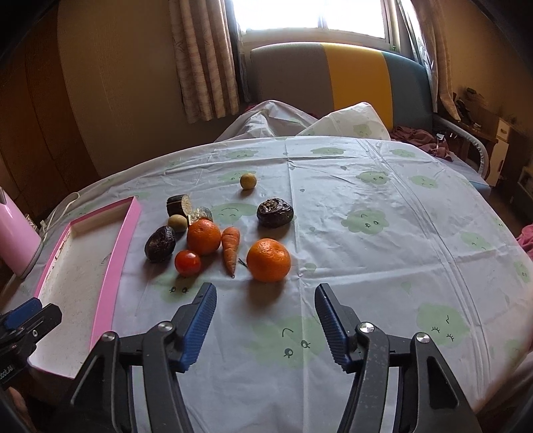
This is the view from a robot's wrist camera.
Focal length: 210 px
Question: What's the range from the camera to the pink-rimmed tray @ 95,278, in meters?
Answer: 0.207 m

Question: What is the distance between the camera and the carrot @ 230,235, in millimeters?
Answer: 219 mm

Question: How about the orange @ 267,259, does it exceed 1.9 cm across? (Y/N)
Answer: Y

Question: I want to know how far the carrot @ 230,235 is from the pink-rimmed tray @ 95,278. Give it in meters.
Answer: 0.208 m

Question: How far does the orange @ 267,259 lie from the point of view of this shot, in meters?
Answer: 0.174 m

